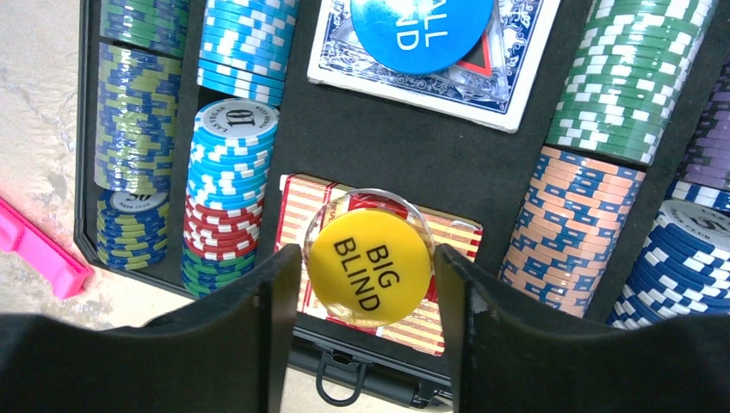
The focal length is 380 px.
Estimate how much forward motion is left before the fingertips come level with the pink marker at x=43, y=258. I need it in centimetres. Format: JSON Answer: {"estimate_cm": 6}
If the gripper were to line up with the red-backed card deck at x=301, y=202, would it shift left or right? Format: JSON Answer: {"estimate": "left"}
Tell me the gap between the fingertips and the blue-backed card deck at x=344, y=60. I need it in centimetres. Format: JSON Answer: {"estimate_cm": 8}
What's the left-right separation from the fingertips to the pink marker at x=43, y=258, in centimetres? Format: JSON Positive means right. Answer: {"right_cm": -24}
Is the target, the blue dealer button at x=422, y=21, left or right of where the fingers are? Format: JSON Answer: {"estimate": "right"}
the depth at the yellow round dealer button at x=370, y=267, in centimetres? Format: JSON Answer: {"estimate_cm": 15}
